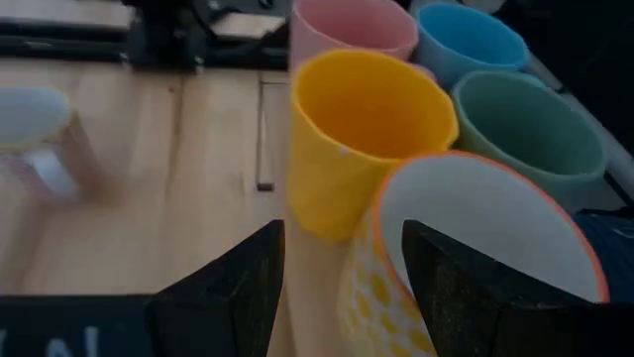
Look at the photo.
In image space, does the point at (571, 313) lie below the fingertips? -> yes
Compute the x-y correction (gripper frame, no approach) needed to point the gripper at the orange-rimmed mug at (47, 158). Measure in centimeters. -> left by 25.4 / down by 2.1
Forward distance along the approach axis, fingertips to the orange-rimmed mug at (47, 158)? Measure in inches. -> 6.9
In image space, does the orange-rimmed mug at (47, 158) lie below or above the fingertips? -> above
